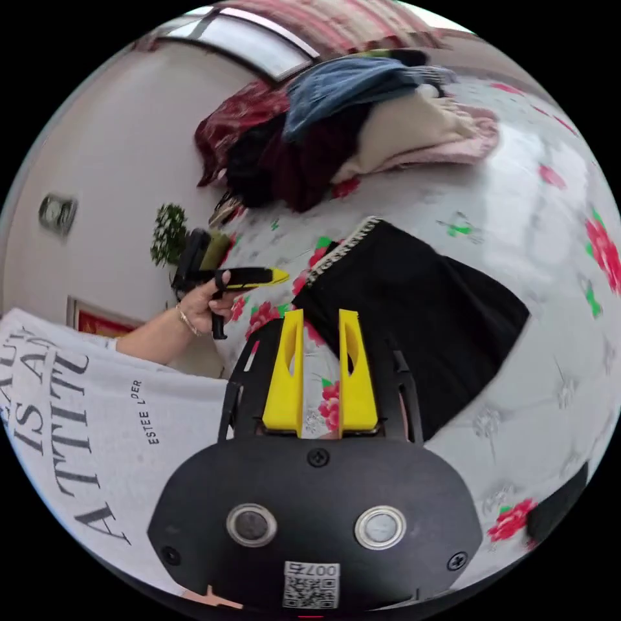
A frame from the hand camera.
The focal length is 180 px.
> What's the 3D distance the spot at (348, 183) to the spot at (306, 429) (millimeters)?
626 mm
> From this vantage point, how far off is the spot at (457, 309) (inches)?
7.7 in
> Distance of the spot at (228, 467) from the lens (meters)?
0.040 m
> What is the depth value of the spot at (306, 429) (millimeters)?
299 mm
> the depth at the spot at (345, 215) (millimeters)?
410 mm
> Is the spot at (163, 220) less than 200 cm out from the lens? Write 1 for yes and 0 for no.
1
